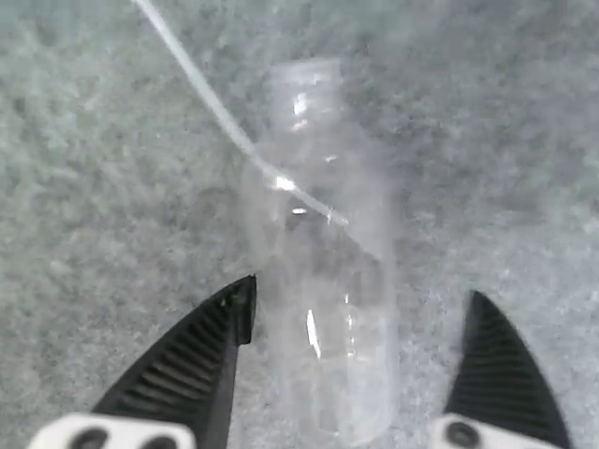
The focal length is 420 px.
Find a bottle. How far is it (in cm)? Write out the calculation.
Pixel: (323, 268)
Edge pixels: (254, 262), (391, 245)
Size in pixels = √((391 - 254)² + (262 - 245)²) = 138 px
Real size ≈ 4.8 cm
Depth = focal length · real size / size in pixels = 420 · 4.8 / 138 = 14.6 cm
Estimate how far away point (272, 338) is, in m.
0.150
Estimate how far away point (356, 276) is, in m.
0.139
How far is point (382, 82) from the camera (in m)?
0.129
